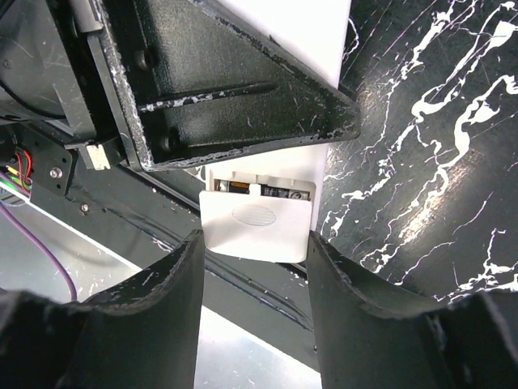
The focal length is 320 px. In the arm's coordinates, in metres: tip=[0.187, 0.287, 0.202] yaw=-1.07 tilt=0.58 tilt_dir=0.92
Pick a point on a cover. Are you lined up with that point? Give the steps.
Cover: at (257, 225)
Where the gripper would land: (258, 239)
Offset right in the picture ~ 0.003 m
Offset up in the picture ~ 0.011 m
Picture right, in the arm's axes = (cos(yaw), sin(yaw)) = (cos(-1.07), sin(-1.07)) = (0.480, -0.877)
Picture up, in the arm's axes = (-sin(yaw), cos(yaw)) = (0.877, 0.480)
Move = offset right * picture right + offset up * picture up = 0.003 * (0.480, -0.877) + 0.011 * (0.877, 0.480) = (0.011, 0.003) m
Goal = tip + move = (0.187, 0.287) + (0.011, 0.003) = (0.198, 0.290) m
Distance to move = sqrt(0.011**2 + 0.003**2) = 0.011 m
Lined up (within 0.02 m)? 0.011 < 0.02, so yes
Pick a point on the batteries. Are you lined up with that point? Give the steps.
Batteries: at (267, 191)
Where the gripper would land: (258, 239)
Offset right in the picture ~ 0.006 m
Offset up in the picture ~ 0.025 m
Picture right, in the arm's axes = (cos(yaw), sin(yaw)) = (cos(-1.07), sin(-1.07)) = (0.480, -0.877)
Picture up, in the arm's axes = (-sin(yaw), cos(yaw)) = (0.877, 0.480)
Move = offset right * picture right + offset up * picture up = 0.006 * (0.480, -0.877) + 0.025 * (0.877, 0.480) = (0.025, 0.007) m
Goal = tip + move = (0.187, 0.287) + (0.025, 0.007) = (0.212, 0.294) m
Distance to move = sqrt(0.025**2 + 0.007**2) = 0.026 m
Lined up (within 0.02 m)? 0.026 >= 0.02, so no
